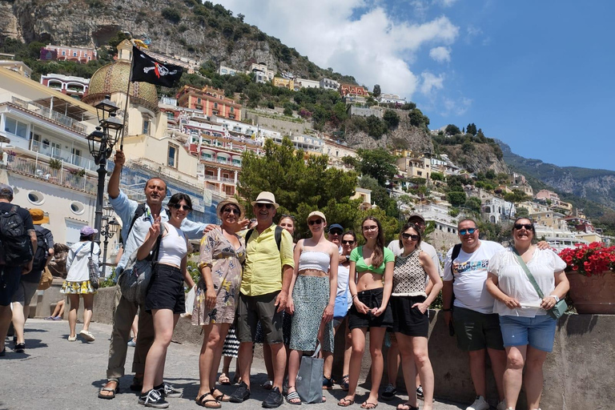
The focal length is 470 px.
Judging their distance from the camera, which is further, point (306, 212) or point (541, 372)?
point (306, 212)

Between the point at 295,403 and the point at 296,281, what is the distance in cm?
108

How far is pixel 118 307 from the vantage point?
4.09m

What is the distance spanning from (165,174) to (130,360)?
1157 inches

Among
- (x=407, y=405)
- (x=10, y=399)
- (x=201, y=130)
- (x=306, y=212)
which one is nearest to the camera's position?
(x=10, y=399)

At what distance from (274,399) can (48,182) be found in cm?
2481

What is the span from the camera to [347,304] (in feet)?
16.8

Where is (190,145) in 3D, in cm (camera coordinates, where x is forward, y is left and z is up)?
(5916, 1482, 754)

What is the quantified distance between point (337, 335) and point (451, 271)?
1571 mm

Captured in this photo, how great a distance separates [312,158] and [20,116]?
17519 mm

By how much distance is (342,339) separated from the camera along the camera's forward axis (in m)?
5.35

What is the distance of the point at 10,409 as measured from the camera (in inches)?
128

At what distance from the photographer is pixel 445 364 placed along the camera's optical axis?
15.5 feet

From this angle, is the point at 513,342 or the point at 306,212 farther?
the point at 306,212

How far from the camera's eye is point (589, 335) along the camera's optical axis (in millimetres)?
4043

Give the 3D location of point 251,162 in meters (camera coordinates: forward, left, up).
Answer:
(22.86, 2.76, 2.05)

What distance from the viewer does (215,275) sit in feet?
13.5

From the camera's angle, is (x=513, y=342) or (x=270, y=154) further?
(x=270, y=154)

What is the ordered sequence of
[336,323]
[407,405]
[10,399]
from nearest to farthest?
[10,399] → [407,405] → [336,323]

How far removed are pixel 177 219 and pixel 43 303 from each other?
26.4ft

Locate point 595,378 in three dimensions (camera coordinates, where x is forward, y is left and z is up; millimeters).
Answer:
(3959, -2435, -1466)

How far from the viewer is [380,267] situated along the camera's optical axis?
455 centimetres

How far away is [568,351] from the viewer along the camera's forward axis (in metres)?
4.11
